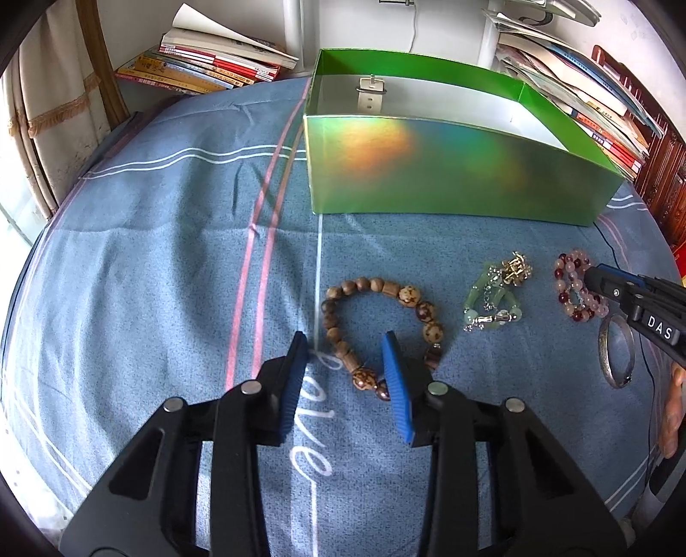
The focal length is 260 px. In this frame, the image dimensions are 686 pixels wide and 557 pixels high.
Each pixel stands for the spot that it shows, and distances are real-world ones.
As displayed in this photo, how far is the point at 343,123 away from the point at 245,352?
0.13 metres

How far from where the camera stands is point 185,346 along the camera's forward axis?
12.5cm

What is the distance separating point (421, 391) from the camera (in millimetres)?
75

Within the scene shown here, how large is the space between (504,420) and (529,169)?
0.15 meters

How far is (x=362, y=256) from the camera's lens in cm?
15.8

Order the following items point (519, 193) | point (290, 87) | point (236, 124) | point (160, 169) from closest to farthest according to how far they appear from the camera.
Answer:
1. point (519, 193)
2. point (160, 169)
3. point (236, 124)
4. point (290, 87)

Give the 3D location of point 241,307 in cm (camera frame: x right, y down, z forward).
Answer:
(-5.7, 2.0, 13.9)

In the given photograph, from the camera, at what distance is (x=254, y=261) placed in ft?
0.51

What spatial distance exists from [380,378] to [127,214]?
25.4 cm

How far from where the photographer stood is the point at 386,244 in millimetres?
163

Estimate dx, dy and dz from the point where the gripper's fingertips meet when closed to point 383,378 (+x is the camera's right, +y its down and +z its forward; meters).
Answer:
(0.020, 0.017, -0.010)

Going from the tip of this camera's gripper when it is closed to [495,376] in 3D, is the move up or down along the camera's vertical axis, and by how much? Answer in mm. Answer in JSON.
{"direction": "down", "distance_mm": 22}

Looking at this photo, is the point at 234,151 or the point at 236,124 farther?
the point at 236,124

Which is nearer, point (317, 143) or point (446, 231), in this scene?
point (317, 143)

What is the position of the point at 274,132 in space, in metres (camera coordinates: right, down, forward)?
(-0.070, -0.142, 0.235)

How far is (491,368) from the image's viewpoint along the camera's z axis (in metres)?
0.12

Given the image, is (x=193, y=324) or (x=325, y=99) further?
(x=325, y=99)

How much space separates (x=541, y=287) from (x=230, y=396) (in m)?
0.19

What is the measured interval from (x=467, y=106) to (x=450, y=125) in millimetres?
237

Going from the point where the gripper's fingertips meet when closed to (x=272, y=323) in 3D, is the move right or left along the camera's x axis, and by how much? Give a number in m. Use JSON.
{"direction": "left", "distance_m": 0.037}

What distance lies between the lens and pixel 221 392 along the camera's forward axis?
11.4cm

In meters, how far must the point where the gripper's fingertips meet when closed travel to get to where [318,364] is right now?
0.02

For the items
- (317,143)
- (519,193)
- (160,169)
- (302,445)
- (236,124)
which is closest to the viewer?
(302,445)

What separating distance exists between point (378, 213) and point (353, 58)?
20.8cm

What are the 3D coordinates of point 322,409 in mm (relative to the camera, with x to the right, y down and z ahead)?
(-10, 65, 112)

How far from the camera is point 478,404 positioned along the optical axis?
0.07m

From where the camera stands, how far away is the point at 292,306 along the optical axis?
0.14 m
